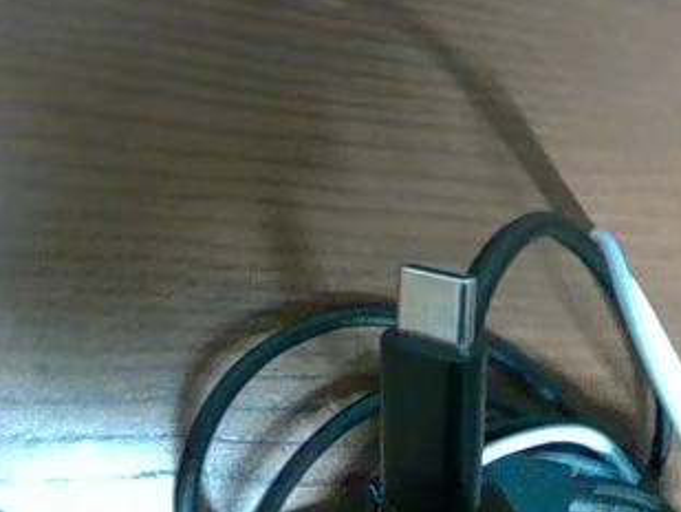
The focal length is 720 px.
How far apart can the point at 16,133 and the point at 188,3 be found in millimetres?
43

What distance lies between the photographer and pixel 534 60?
0.569ft

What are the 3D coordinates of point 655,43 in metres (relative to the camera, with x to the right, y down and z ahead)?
(0.084, -0.057, 0.182)

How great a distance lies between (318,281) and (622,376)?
8.7 centimetres

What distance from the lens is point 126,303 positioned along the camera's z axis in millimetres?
152

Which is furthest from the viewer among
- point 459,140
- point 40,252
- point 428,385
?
point 459,140

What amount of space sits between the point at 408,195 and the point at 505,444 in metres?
0.062

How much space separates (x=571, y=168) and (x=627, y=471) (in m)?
0.078

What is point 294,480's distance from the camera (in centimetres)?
15.9

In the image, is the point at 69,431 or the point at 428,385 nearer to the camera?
the point at 428,385

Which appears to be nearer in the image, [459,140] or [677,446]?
[459,140]

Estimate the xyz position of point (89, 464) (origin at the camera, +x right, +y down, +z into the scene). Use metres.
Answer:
(-0.051, 0.043, 0.152)

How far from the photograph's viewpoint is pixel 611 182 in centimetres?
18.0

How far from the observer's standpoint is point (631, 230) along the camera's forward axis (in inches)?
7.18

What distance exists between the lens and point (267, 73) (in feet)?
0.517

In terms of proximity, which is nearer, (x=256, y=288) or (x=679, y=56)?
(x=256, y=288)

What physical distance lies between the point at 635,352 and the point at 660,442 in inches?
1.08

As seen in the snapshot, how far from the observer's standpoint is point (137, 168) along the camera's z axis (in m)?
0.152

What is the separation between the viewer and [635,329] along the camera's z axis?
184 mm

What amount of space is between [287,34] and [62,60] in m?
0.045

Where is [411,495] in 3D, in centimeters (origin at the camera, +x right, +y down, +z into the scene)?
(0.8, 2.5, 7.5)

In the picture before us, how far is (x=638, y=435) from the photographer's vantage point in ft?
0.609

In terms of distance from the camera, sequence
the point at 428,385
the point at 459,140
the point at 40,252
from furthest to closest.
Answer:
the point at 459,140 > the point at 40,252 > the point at 428,385
